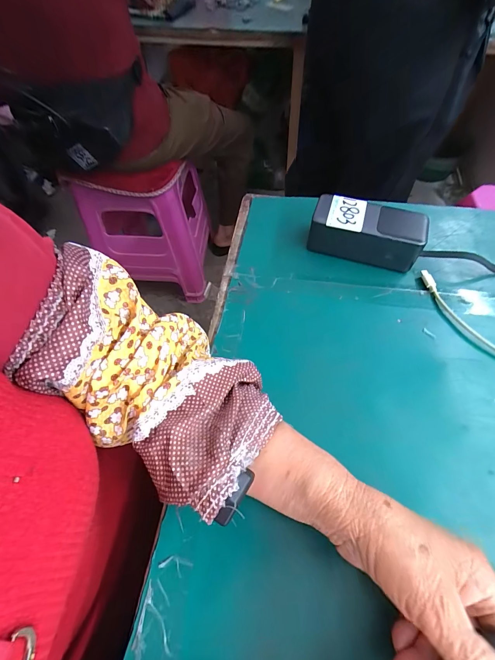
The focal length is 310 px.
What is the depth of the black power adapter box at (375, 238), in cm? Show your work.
Endpoints: (312, 218), (426, 244)
Physical size ≈ 14.4 cm
Size in the image = sqrt((426 - 312)^2 + (244 - 218)^2) = 117 px
Depth = focal length * physical size / size in the image = 310 * 14.4 / 117 = 38.2 cm
